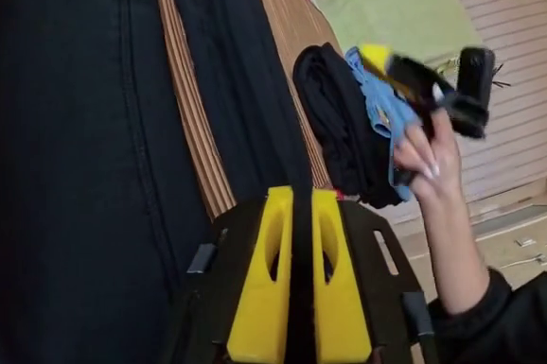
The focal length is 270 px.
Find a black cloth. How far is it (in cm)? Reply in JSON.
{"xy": [355, 156], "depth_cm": 55.1}
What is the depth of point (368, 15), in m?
2.018
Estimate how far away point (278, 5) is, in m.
0.640
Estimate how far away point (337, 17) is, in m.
2.063
